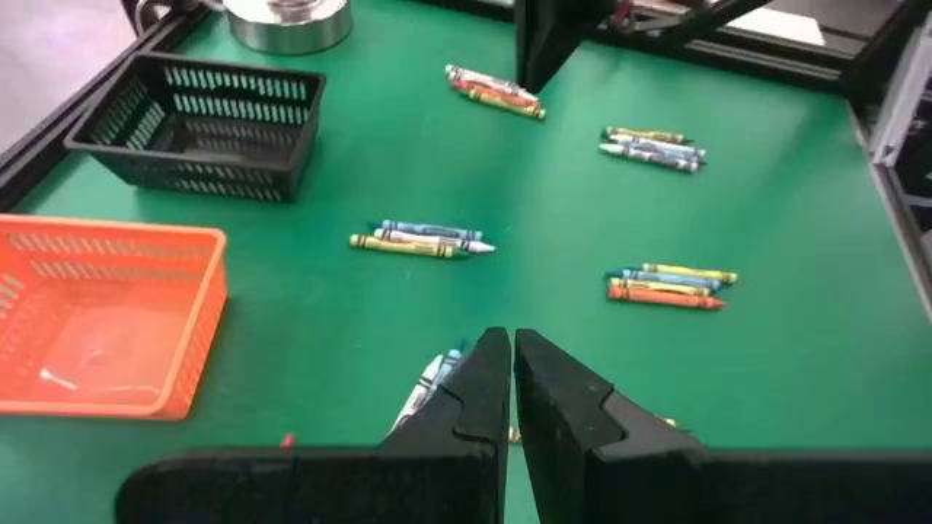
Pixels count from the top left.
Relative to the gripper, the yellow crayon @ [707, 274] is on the right.
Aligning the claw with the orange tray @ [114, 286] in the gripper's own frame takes 25.4 centimetres left and 6.6 centimetres down.
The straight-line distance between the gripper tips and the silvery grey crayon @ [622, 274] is 28.0 centimetres.
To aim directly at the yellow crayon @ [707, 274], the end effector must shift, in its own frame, down.
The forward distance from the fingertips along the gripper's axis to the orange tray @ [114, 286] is 19.8 centimetres.
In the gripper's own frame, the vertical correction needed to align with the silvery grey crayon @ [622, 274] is 7.6 centimetres down.
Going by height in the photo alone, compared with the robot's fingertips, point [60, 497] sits lower.
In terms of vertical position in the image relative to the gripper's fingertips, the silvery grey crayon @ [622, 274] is further up.
